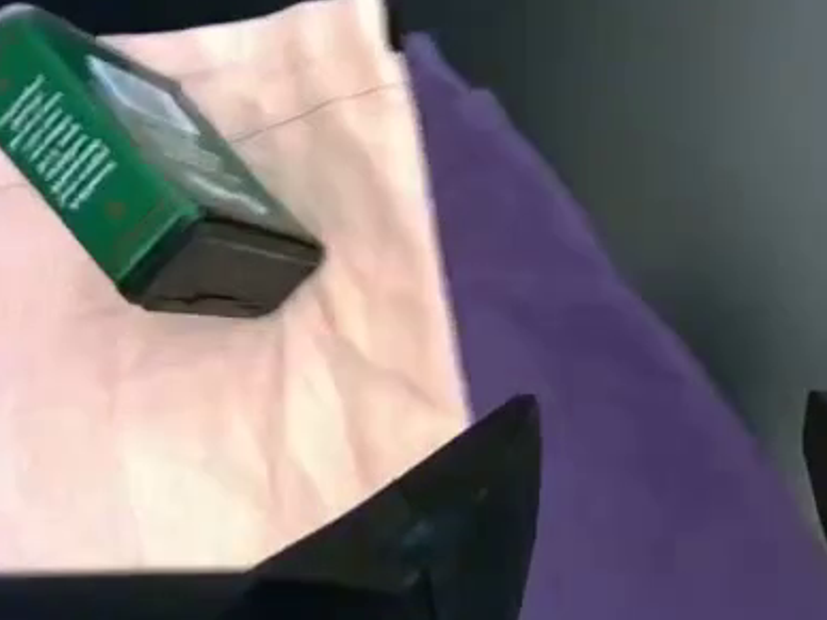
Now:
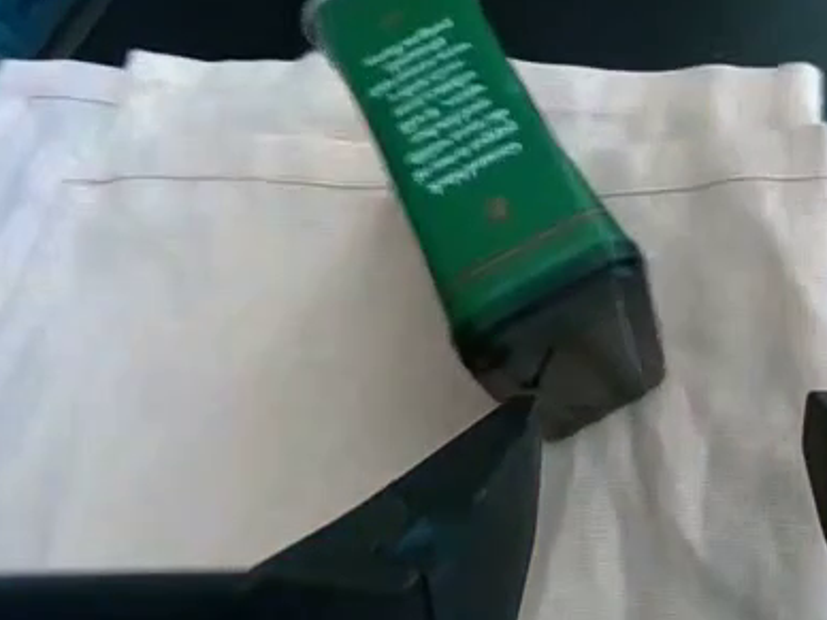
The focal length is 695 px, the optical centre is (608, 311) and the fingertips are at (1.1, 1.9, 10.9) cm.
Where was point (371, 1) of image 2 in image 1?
out of view
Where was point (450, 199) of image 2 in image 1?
[85, 210]
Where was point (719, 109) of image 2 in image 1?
[309, 44]
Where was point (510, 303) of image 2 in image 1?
[144, 265]
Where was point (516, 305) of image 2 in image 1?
[149, 265]
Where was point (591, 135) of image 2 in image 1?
[225, 86]
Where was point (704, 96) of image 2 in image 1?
[297, 36]
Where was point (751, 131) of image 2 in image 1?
[331, 58]
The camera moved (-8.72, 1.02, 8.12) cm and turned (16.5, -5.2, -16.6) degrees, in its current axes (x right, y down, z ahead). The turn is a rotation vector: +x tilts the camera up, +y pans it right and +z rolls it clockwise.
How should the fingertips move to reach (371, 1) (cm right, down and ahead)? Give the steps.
Same point in image 1: out of view, so can't triangulate
Depth by eye ≈ 13.2 cm
Right of the camera = (x − centre x) × depth ÷ focal length = (371 − 608) × 13.2 ÷ 695 = -4.5 cm
Down from the camera = (y − centre y) × depth ÷ focal length = (1 − 311) × 13.2 ÷ 695 = -5.9 cm
From the fingertips = (right, down, depth) − fingertips = (-4.5, -5.9, 13.2) − (1.1, 1.9, 10.9) = (-5.6, -7.8, 2.3) cm
Between the fingers? no
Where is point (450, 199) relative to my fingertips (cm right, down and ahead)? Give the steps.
Same point in image 1: (85, 210)
Lens distortion: small
Corrected for the turn = (85, 210) rotated by (-16.5, 5.2, 16.6) degrees = (208, 284)
Disparity in x = 208 − 450 = -242 px
Pixels from centre = 208 − 608 = -400 px
Depth = (focal length × move right − pixels from centre × move ahead) ÷ disparity = (695 × (-8.72) − (-400) × 8.12) ÷ (-242) = (-6060.4 − (-3248)) ÷ (-242) = -2812.4 ÷ (-242) = 11.6 cm
Right of the camera = (x − centre x) × depth ÷ focal length = (450 − 608) × 11.6 ÷ 695 = -2.6 cm
Down from the camera = (y − centre y) × depth ÷ focal length = (199 − 311) × 11.6 ÷ 695 = -1.9 cm
From the fingertips = (right, down, depth) − fingertips = (-2.6, -1.9, 11.6) − (1.1, 1.9, 10.9) = (-3.7, -3.8, 0.7) cm
Between the fingers? no
